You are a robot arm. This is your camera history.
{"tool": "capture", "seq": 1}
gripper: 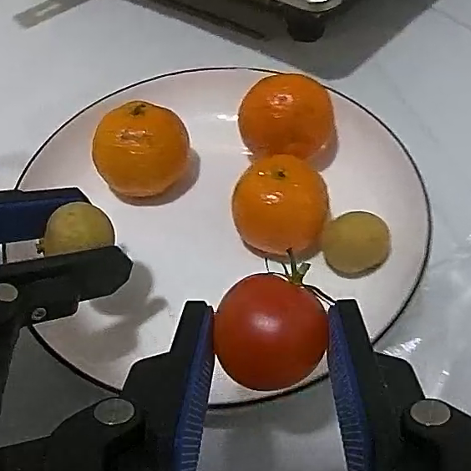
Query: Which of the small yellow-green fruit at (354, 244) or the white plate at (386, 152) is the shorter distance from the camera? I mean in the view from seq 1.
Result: The small yellow-green fruit
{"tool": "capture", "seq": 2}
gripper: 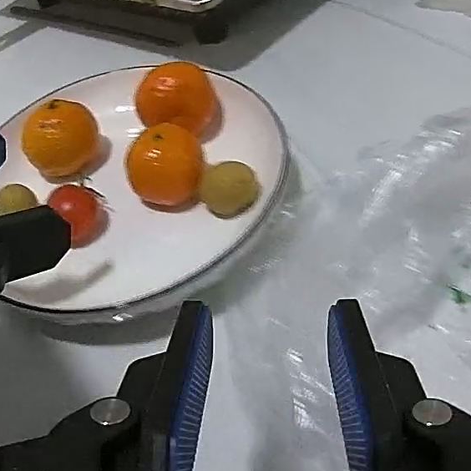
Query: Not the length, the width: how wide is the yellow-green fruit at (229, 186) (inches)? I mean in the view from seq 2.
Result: 1 inch
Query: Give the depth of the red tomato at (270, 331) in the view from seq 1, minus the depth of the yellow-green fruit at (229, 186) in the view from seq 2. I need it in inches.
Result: -5 inches
